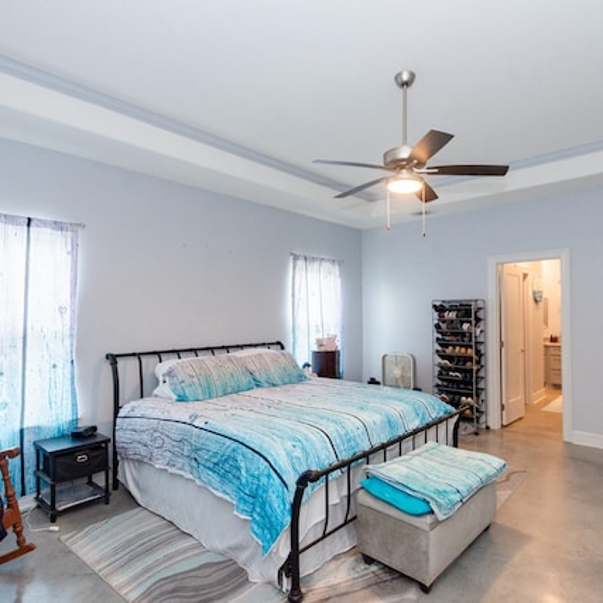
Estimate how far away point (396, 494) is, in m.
2.427
